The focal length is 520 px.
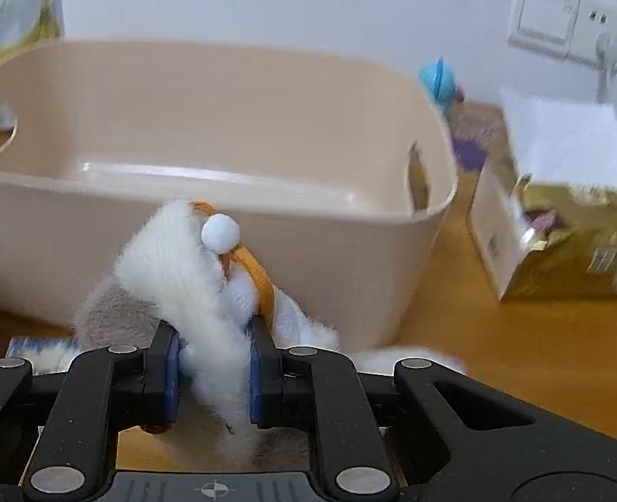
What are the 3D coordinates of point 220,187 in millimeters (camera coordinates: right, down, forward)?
(-68, -49, 396)

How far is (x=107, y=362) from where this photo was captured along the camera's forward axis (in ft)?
0.29

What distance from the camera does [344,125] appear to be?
0.38 meters

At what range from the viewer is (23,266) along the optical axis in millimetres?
232

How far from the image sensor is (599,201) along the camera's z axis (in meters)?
0.33

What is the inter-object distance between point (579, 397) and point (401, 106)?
0.735 feet

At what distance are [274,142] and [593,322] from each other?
0.28m

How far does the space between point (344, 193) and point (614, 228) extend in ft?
0.68

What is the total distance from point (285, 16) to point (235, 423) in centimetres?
56.6

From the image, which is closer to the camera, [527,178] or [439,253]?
[527,178]

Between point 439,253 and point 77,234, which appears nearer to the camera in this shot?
point 77,234

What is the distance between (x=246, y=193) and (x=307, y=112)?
3.07 inches

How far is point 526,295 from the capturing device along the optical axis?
1.120ft

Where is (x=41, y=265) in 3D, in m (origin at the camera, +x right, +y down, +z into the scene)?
(-0.129, 0.009, 0.229)

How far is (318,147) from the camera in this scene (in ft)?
1.27

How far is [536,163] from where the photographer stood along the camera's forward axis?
0.35m

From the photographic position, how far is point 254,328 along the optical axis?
0.396ft

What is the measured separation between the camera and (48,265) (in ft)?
0.75

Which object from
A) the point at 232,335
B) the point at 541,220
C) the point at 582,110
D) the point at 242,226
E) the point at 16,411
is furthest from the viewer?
the point at 582,110

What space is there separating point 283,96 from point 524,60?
1.268ft

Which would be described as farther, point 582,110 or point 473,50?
point 473,50

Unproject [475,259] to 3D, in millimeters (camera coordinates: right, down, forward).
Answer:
(126, 8, 376)

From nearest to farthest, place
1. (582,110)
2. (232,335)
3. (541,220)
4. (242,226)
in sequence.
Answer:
(232,335) → (242,226) → (541,220) → (582,110)
